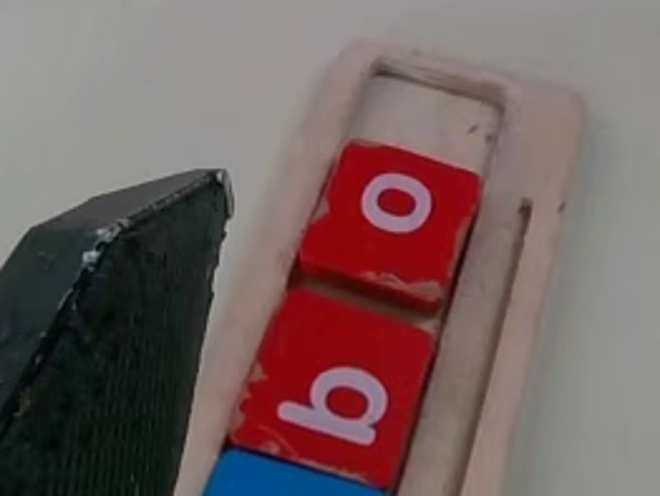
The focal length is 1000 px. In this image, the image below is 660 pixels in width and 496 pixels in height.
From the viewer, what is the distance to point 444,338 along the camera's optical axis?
0.200 m

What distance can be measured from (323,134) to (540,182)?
4.9 centimetres

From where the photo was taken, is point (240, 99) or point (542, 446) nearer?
point (542, 446)

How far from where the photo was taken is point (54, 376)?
0.229ft

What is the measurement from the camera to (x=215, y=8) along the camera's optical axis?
24.6cm

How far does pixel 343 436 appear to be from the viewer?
184 mm

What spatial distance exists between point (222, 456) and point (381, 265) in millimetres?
46

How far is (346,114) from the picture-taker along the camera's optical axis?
22.6 cm

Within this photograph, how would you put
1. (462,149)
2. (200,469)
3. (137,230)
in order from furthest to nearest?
(462,149)
(200,469)
(137,230)

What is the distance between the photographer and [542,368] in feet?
0.657

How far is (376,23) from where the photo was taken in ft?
0.796

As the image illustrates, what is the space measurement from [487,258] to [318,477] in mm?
58

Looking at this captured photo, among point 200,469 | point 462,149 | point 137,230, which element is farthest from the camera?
point 462,149

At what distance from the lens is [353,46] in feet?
0.766

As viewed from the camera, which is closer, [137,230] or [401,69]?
[137,230]

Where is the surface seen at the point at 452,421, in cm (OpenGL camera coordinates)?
(2.4, -3.3, -19.2)

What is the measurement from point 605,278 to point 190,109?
10.1cm

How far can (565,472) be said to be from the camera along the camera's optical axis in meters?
0.190

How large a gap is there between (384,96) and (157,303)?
0.497ft

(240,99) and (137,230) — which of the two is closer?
(137,230)

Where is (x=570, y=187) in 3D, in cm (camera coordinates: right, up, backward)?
(5.4, 1.3, -21.8)

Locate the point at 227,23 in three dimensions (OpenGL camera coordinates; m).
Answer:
(-0.025, 0.055, -0.244)

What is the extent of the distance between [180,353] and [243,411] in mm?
97
